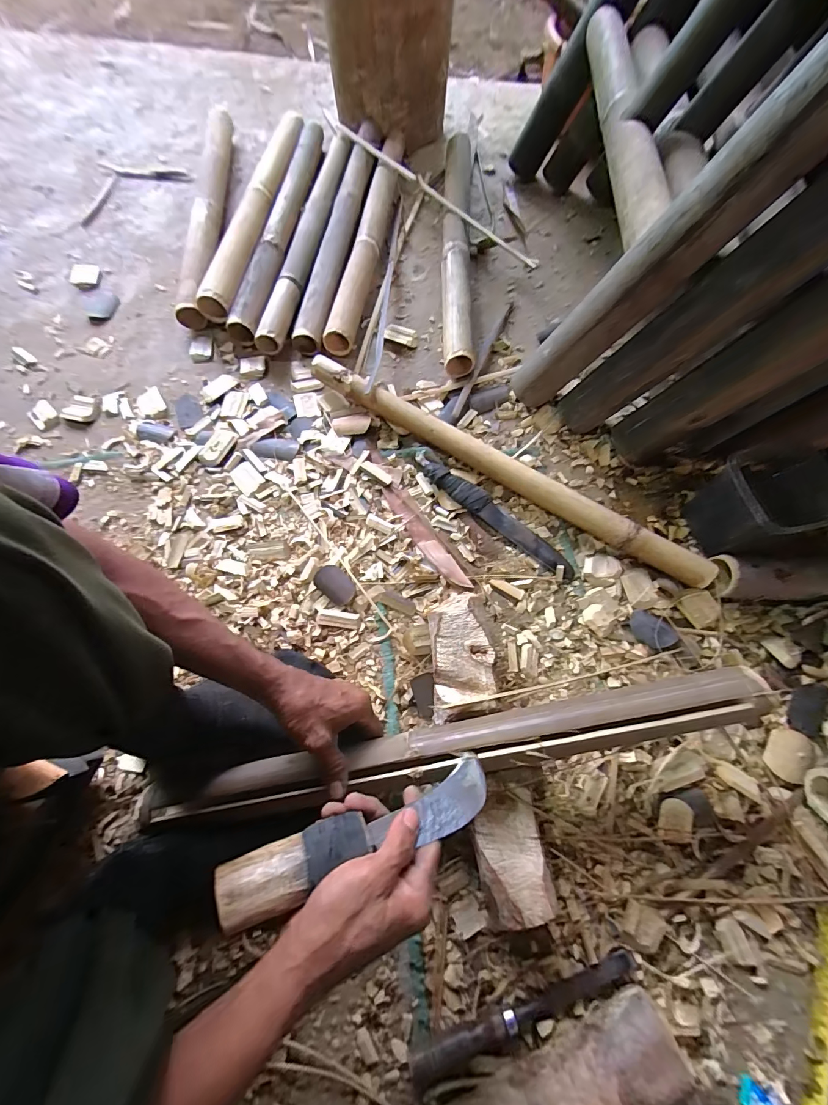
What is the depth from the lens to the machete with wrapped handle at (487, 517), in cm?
57.5
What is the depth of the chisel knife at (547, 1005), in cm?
39.5
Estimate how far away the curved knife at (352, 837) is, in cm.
33.4
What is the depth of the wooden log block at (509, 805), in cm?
45.4
